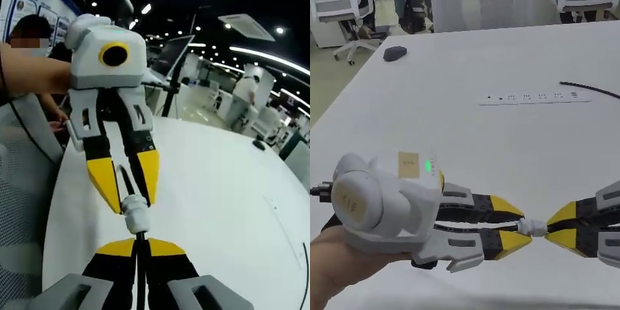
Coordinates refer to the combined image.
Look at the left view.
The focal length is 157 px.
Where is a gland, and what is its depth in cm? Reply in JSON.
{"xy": [135, 213], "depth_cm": 11.6}
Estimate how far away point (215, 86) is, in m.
4.039
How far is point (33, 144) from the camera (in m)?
0.249
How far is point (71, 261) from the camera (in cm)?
17.4
